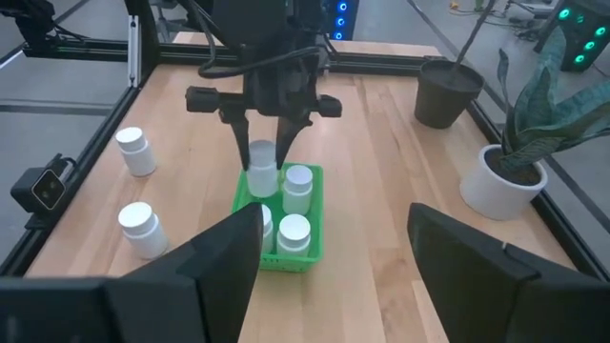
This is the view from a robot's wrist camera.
Pointing the fingers straight at the basket at (274,262) calls for a shift of 4.7 cm left and 17.4 cm down.
The forward offset of the bottle at (138,219) from the gripper's fingertips along the tool axis is 21.2 cm.
The approach depth from the fingertips to the basket at (274,262) is about 20.7 cm.
The bottle at (138,219) is positioned to the gripper's left.
